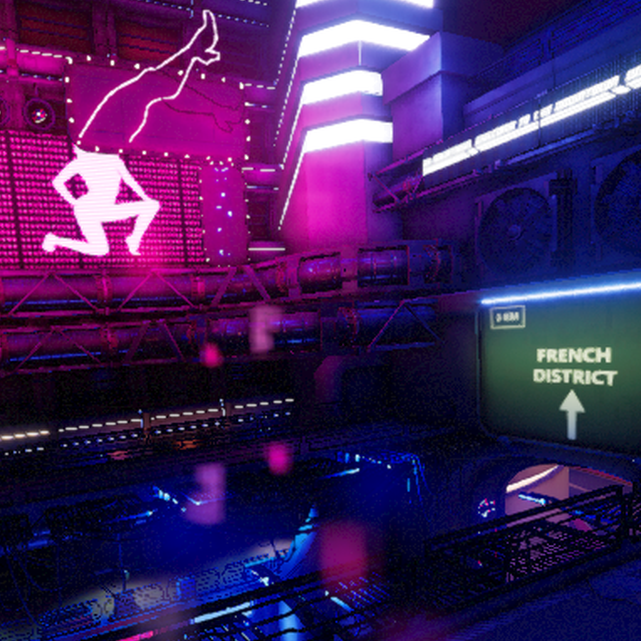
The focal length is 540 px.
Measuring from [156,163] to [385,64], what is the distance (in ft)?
44.5

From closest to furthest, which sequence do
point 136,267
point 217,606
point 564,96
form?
point 217,606 → point 564,96 → point 136,267

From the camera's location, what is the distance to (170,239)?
29.4 m

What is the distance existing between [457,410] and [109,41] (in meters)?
26.3

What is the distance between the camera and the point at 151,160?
1146 inches

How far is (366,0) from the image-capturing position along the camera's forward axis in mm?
31924

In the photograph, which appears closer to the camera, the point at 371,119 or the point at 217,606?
the point at 217,606

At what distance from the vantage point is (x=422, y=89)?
29.8 m

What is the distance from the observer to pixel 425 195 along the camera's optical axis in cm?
2852

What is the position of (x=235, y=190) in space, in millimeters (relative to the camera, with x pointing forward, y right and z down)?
(31741, -5074, -7226)

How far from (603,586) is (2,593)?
2817 cm

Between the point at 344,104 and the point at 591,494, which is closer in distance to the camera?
the point at 591,494

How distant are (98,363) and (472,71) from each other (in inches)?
927

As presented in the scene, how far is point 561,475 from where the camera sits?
1431 inches

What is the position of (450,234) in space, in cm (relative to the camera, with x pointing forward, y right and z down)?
(2980, 635, -414)

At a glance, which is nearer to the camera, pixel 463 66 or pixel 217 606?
pixel 217 606

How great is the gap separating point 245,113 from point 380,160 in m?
8.06

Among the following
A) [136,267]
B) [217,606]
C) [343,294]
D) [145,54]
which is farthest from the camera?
[145,54]

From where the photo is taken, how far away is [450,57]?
28.7 meters

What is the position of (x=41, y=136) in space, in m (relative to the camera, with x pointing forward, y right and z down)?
(26.01, -13.74, -8.86)

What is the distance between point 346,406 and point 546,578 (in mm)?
18720

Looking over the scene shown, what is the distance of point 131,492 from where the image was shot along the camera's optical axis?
16.6m

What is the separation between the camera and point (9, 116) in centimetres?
2623
